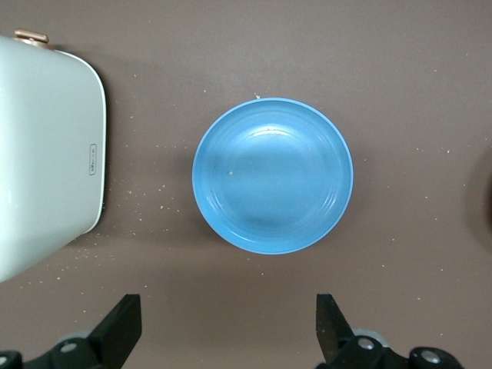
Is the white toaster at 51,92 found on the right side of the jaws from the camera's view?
No.
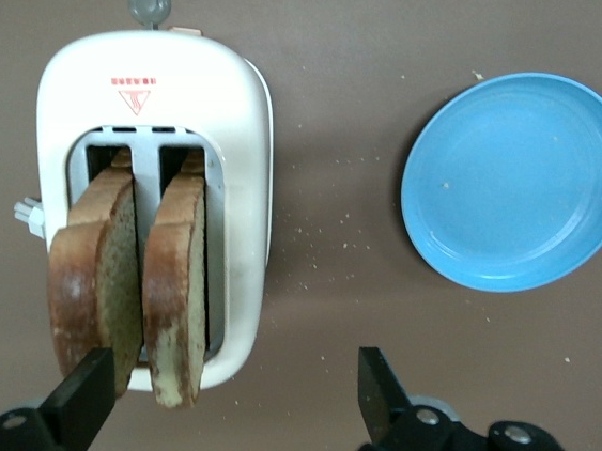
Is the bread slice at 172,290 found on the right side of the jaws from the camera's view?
No.
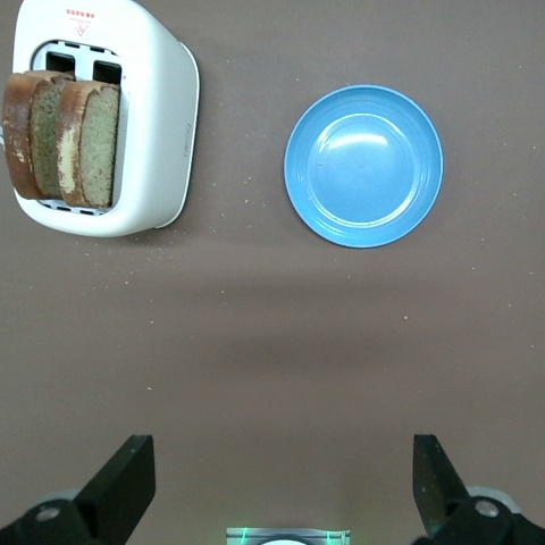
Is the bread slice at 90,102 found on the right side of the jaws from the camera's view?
No.
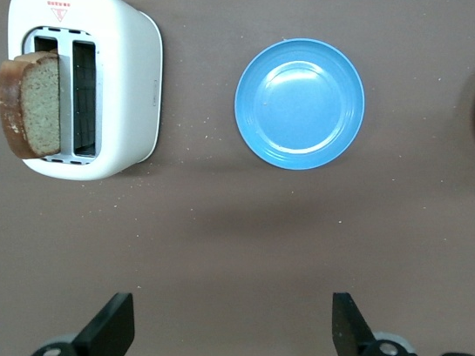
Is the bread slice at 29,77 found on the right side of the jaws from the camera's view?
No.
